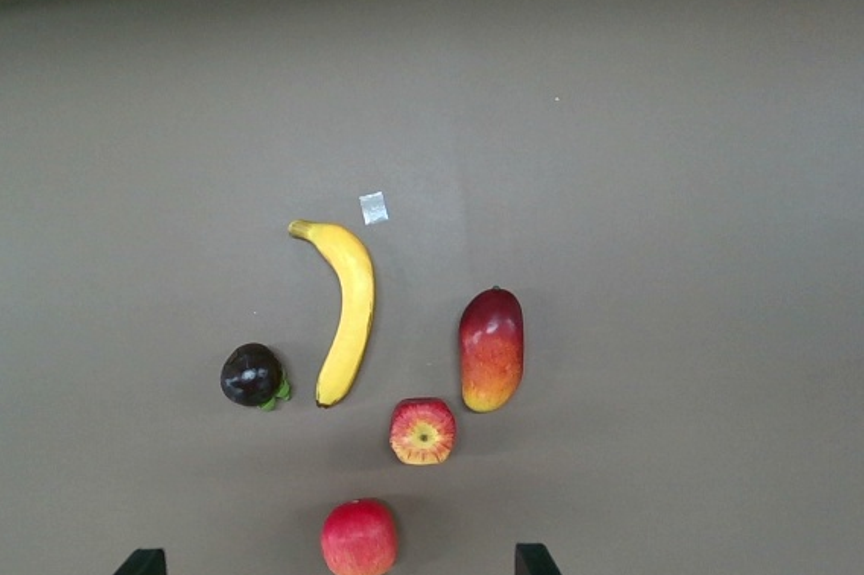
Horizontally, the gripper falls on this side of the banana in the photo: right
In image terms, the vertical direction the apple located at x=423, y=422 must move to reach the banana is up.
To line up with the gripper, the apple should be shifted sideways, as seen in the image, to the left.
